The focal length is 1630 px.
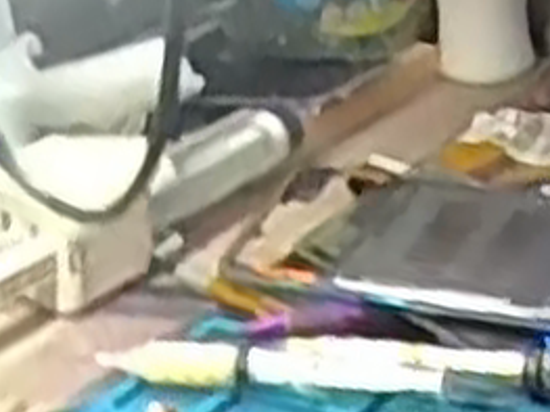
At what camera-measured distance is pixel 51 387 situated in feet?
1.960

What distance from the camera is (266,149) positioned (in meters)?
0.717

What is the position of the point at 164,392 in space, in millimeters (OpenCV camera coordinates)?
(-38, 64, 574)

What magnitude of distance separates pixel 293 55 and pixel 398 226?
9.86 inches

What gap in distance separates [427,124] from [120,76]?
179 mm

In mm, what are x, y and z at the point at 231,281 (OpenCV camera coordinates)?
(-16, 29, 626)

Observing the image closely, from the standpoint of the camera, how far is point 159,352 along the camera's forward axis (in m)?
0.581

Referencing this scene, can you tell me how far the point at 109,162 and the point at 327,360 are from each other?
159 millimetres

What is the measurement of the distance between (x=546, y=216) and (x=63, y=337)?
0.189 m

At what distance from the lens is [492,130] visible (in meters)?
0.731

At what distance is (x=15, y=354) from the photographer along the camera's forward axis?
624 millimetres

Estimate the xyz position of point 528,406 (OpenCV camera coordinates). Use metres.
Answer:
(0.083, 0.066, 0.534)

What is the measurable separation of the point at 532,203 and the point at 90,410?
7.04 inches

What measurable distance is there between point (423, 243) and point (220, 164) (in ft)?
0.405

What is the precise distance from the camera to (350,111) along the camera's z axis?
769 millimetres

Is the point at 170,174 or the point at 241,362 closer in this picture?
the point at 241,362

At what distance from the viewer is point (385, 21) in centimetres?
83.1

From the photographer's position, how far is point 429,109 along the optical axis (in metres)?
0.804

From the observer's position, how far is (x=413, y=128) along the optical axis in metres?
0.785
